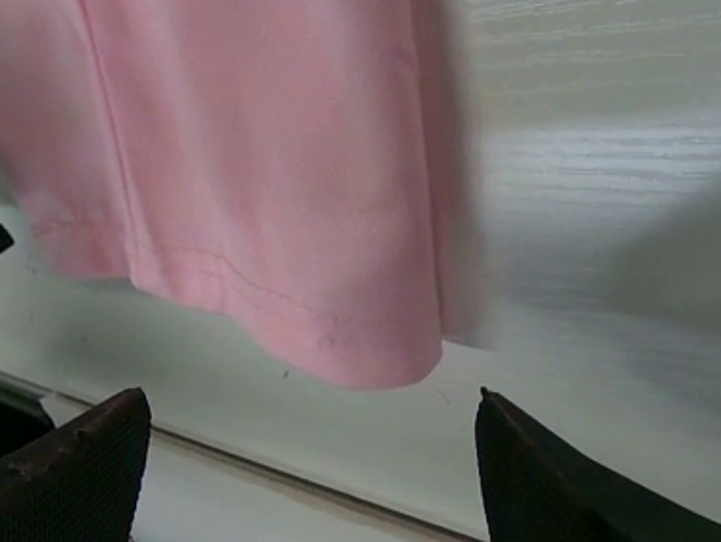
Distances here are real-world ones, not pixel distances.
point (237, 95) → point (658, 133) length: 96 mm
measured depth of point (341, 285): 173 mm
more distant: point (204, 279) or point (237, 95): Point (204, 279)
point (650, 435) camera depth: 163 mm
